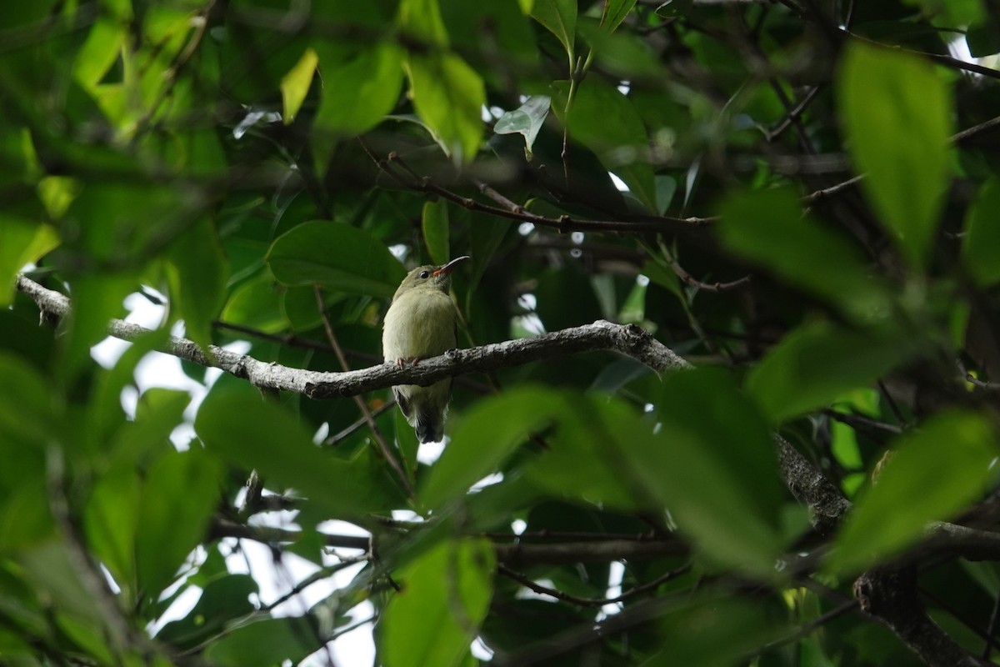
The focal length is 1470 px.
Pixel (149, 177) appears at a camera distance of 554 millimetres.
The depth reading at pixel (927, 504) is 483 millimetres.
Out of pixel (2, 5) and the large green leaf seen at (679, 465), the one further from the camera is pixel (2, 5).
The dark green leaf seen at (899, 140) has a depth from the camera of 486 millimetres.
